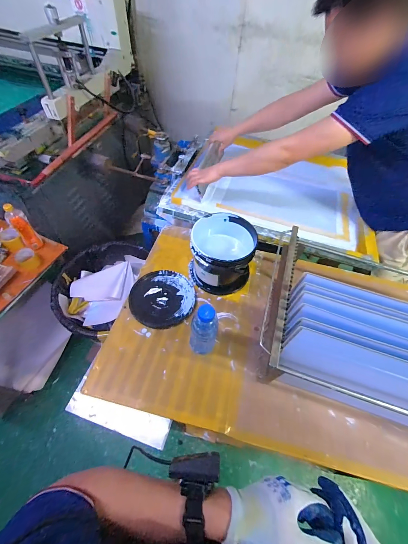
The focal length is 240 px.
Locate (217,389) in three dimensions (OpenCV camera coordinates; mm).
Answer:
(37, 319, 653)

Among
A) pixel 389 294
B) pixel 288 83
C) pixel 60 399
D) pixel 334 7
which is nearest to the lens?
pixel 334 7

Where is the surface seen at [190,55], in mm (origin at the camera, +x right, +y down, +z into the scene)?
(-92, -1451, 1608)

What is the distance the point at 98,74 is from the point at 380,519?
2.597 meters

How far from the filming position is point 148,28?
1.539 metres

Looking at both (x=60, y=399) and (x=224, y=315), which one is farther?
(x=60, y=399)

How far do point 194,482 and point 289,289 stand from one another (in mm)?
407

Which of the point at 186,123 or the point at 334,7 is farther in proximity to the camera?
the point at 186,123

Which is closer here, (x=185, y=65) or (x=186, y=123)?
(x=185, y=65)

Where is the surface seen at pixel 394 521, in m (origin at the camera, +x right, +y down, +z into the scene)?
(0.956, 1.252, 1.206)

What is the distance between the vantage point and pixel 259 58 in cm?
150.4

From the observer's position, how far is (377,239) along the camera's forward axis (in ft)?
3.343

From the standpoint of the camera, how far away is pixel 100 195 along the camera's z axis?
57.82 inches

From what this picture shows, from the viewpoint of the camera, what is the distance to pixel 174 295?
2.661 feet

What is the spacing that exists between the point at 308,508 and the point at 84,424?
132.0 cm

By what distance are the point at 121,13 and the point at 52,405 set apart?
2022 millimetres

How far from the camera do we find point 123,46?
4.082 ft

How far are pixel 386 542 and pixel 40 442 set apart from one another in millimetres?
1791

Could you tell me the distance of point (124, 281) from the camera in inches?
43.91

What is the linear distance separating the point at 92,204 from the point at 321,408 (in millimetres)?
1474

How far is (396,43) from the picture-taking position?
0.609 meters

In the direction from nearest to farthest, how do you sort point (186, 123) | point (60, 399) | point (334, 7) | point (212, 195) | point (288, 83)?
point (334, 7)
point (212, 195)
point (60, 399)
point (288, 83)
point (186, 123)

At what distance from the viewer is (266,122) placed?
1181 millimetres
